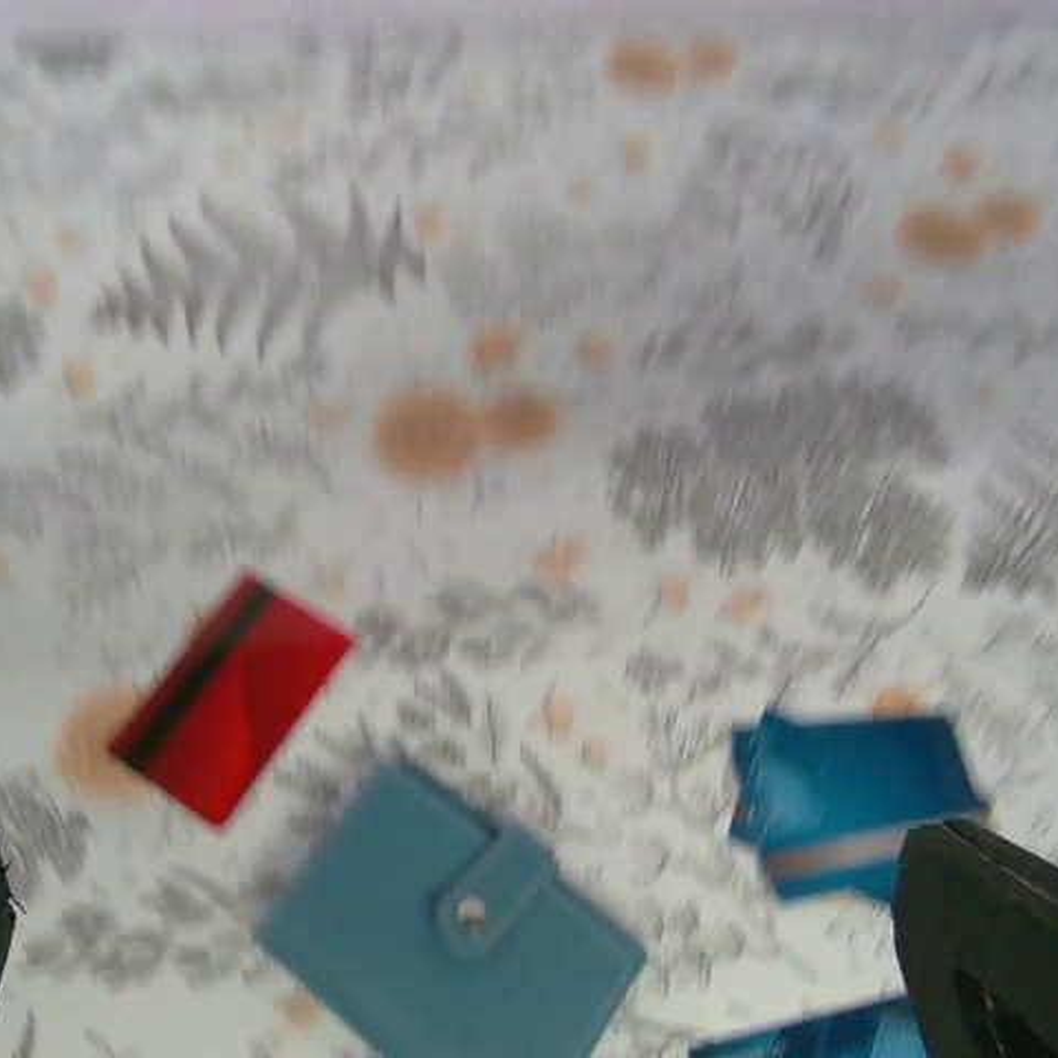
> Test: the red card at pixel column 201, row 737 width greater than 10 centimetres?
no
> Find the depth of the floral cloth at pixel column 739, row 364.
42.7 centimetres
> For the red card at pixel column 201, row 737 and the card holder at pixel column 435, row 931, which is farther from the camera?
the red card
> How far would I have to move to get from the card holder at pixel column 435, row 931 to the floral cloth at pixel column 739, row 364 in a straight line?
27.3 centimetres
